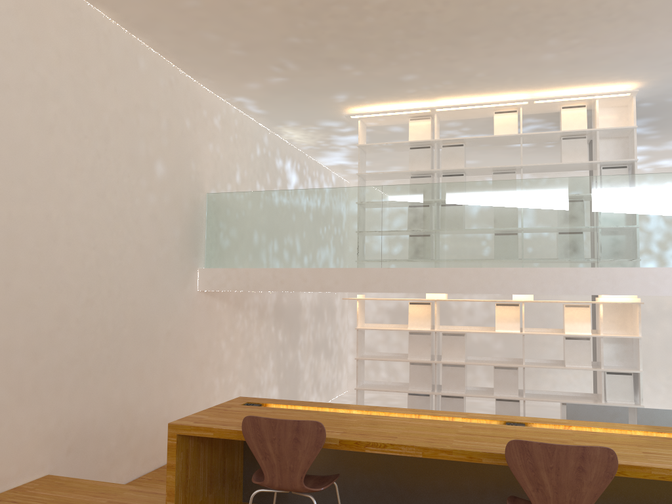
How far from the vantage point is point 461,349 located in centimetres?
619

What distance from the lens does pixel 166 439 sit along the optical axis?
522cm

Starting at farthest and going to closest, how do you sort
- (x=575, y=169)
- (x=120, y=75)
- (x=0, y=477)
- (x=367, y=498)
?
(x=575, y=169) → (x=120, y=75) → (x=0, y=477) → (x=367, y=498)

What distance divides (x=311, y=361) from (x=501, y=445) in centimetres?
659

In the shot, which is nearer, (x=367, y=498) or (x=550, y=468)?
(x=550, y=468)

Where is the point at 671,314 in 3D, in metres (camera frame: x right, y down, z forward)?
(5.32, 0.99, 9.24)

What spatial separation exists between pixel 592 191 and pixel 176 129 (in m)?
3.72

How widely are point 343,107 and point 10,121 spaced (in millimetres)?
3674

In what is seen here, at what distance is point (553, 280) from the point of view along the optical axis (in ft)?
15.7

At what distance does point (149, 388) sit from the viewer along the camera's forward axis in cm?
499

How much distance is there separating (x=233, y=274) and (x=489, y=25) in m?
3.15

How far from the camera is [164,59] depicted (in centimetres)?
525

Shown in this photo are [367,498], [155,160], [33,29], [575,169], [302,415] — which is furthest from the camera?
[575,169]

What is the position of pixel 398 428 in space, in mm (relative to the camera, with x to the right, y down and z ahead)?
(292, 829, 2739)

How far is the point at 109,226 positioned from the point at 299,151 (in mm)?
4351

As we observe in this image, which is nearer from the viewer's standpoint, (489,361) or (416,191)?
(416,191)

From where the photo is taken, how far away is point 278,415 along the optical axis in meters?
3.00

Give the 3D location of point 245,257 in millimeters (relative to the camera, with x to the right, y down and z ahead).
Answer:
(-897, 55, 5742)

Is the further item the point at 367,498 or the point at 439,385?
the point at 439,385

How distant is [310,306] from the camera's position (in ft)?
29.1

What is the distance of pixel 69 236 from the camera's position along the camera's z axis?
4.12 meters

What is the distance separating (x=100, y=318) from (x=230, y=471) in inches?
70.5

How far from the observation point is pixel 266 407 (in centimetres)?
320
